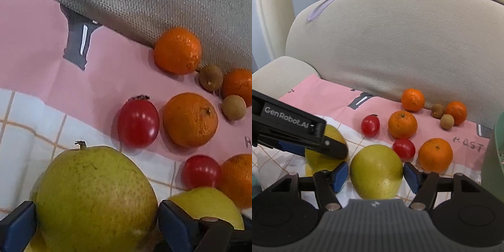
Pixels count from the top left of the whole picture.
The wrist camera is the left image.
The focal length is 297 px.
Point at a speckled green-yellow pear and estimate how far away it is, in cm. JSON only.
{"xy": [97, 209], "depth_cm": 11.5}
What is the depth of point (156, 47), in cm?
25.4
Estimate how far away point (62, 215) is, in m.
0.118
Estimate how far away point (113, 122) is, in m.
0.198
